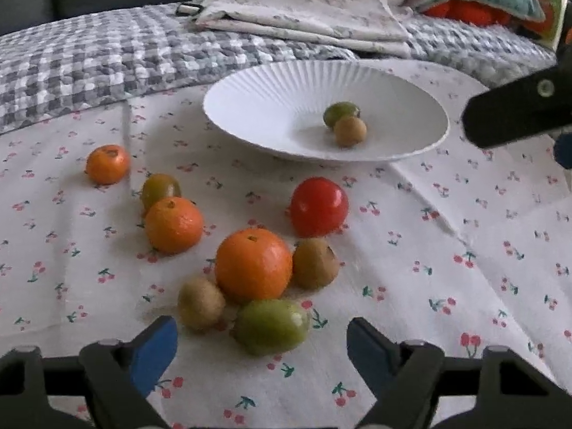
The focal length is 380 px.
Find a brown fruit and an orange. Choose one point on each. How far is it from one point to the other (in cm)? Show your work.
Brown fruit: pixel (314, 260), depth ≈ 20.9 cm
Orange: pixel (255, 262), depth ≈ 19.5 cm
Offset across the image ≈ 3.2 cm
Depth offset = 20.9 - 19.5 = 1.4 cm
Distance = √(offset across the image² + depth offset²) = √(3.2² + 1.4²) = 3.5 cm
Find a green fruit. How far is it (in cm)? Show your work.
Pixel: (269, 327)
Opposite edges: (233, 328), (308, 328)
Apparent span = 308 - 233 = 75 px
Real span ≈ 3.6 cm
Depth = focal length · real span / apparent span = 380 · 3.6 / 75 = 18.2 cm
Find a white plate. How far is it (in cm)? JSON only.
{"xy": [272, 106], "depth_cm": 36.5}
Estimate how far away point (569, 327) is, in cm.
18.1
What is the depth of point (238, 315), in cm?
18.3
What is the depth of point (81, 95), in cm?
40.0
